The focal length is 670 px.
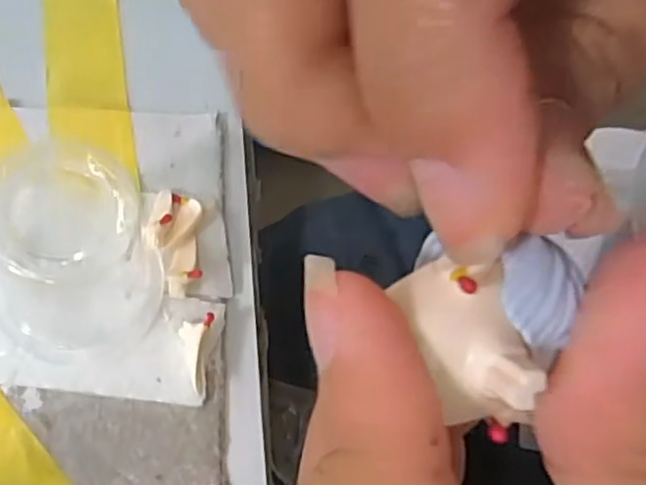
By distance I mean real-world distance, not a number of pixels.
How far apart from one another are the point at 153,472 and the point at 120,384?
0.02 meters

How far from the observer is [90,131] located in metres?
0.16

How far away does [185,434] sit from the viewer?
0.443 feet

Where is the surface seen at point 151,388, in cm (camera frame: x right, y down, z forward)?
(-3.6, 3.1, 13.4)

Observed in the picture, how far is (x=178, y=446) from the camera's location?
0.13 meters

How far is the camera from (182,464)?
0.13 metres

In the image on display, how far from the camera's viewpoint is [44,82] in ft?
0.53

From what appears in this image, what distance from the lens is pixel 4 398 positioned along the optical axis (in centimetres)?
12.6

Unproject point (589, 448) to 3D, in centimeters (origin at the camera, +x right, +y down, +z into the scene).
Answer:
(2.8, 2.4, 8.3)

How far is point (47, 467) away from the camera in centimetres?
12.4

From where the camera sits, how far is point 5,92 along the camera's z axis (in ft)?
0.52

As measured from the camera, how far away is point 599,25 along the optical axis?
0.298 feet

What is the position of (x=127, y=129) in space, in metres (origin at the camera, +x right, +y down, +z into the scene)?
(-0.048, -0.028, 0.160)
